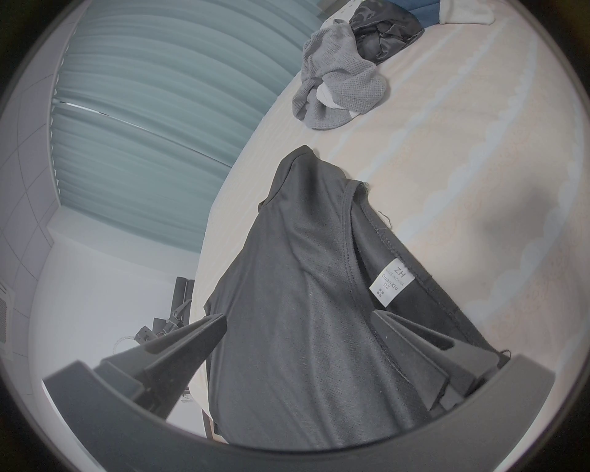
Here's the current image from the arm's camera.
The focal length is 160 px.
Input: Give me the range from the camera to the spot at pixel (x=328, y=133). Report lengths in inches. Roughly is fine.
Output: 9 in
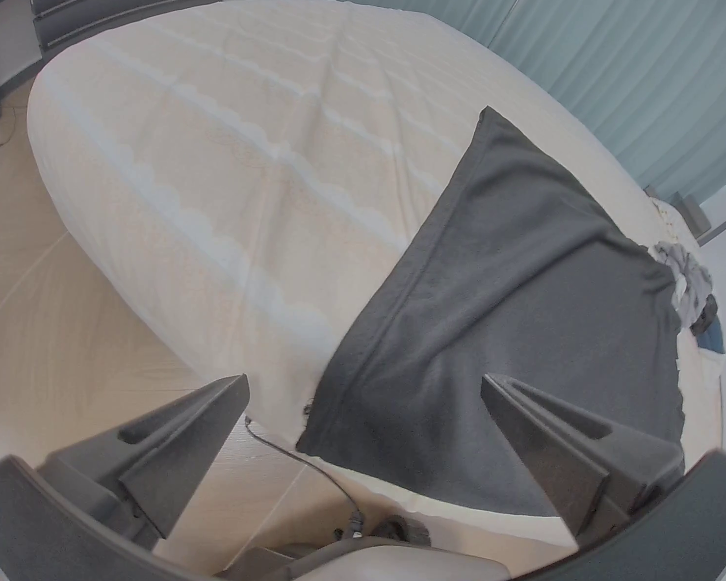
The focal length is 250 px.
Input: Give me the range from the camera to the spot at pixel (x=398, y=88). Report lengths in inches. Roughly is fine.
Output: 10 in
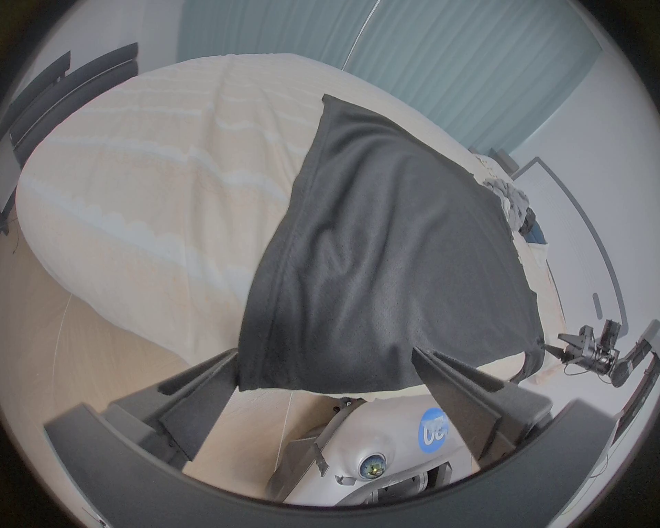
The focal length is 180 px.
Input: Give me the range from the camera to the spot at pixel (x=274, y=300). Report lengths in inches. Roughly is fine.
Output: 4 in
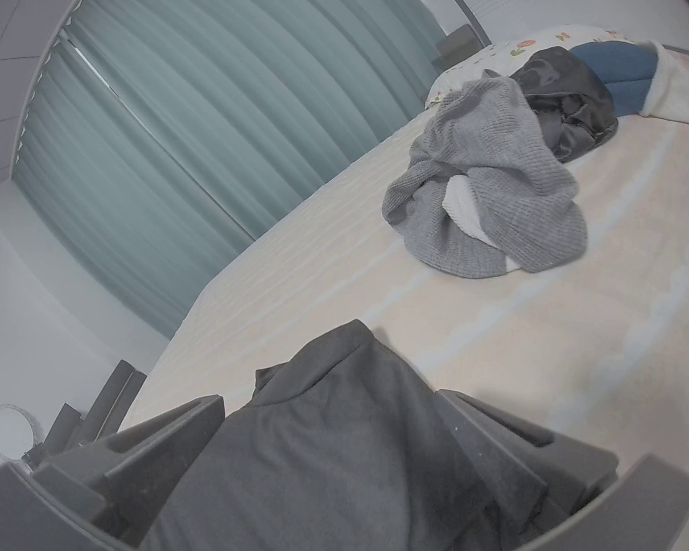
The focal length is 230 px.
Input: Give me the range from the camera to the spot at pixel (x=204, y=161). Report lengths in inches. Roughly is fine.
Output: 46 in
